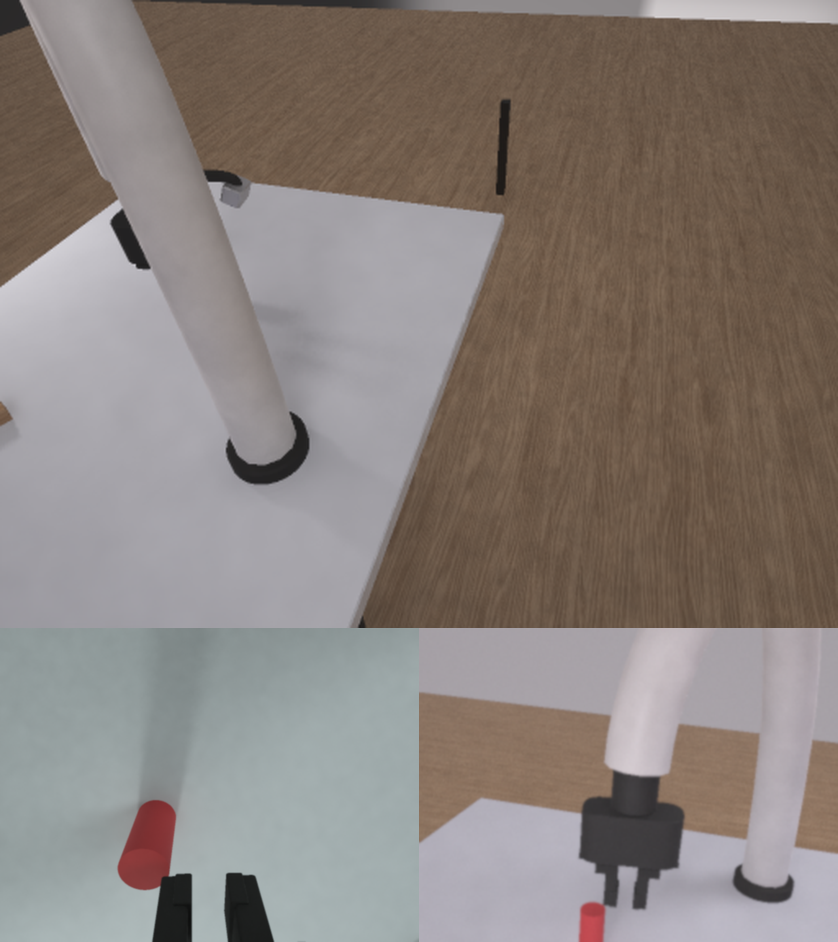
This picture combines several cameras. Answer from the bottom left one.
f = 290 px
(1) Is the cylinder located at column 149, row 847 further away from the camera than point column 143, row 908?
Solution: No
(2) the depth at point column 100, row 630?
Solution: It's 16.9 centimeters away.
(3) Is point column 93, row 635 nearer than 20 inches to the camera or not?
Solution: Yes
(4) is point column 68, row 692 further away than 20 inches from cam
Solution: No
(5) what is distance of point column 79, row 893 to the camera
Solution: 24.5 centimeters or so.
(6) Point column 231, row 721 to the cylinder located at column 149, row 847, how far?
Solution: The distance is about 9.6 centimeters.
